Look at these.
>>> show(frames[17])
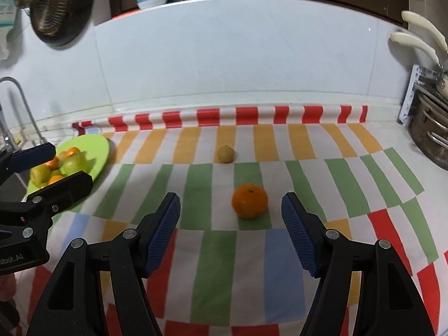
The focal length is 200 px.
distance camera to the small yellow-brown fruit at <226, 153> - 29.5 cm
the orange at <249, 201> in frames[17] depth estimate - 20.8 cm
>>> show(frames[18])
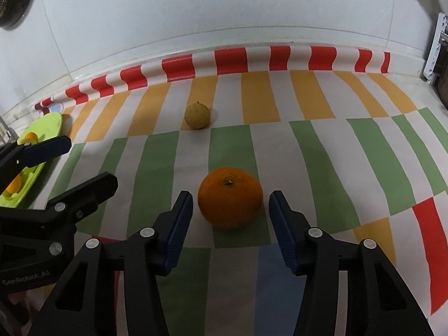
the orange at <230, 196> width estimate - 4.1 cm
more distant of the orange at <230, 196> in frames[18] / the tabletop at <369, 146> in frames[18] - the tabletop
